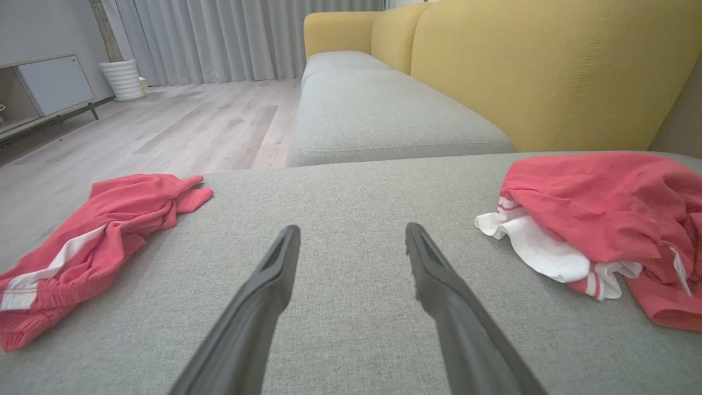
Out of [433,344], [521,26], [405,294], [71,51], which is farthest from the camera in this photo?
[71,51]

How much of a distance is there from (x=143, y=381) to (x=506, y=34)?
3.245 feet

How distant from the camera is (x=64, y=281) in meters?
0.210

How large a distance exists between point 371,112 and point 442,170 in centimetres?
38.3

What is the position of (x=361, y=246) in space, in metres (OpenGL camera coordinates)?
(0.011, -0.038, -0.270)

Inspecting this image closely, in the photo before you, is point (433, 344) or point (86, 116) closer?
point (433, 344)

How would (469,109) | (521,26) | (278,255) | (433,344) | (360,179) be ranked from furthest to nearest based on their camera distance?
(469,109), (521,26), (360,179), (433,344), (278,255)

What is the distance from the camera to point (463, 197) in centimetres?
33.5

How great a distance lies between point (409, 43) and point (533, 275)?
1.612 m

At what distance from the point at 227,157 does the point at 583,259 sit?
1.488 m

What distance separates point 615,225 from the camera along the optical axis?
0.206 metres

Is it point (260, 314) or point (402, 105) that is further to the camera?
point (402, 105)

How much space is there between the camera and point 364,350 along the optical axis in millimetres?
189

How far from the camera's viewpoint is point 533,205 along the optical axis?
236 millimetres

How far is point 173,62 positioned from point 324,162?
378.4cm

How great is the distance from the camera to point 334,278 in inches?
9.43

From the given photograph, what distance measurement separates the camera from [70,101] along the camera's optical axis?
1.844 meters

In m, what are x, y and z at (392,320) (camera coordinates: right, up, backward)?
(0.032, -0.086, -0.206)

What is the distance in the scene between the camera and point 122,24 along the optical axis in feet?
9.595

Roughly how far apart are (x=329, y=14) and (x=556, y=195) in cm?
288.7

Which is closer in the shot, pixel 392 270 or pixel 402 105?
pixel 392 270

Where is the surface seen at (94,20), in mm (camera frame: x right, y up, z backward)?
(-2507, 1842, -2437)

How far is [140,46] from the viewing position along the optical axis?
3081mm
